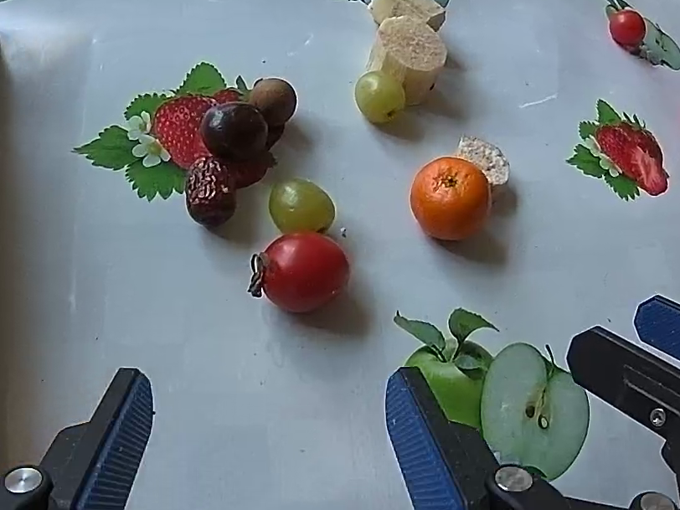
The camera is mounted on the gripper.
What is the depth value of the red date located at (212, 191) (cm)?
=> 19.8
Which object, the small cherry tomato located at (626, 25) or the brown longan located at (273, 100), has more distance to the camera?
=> small cherry tomato
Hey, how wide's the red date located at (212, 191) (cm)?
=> 2.0
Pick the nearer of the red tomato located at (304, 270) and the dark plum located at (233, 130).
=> red tomato
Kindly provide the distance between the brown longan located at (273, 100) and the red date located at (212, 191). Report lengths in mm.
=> 55
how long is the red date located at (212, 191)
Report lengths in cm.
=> 2.8
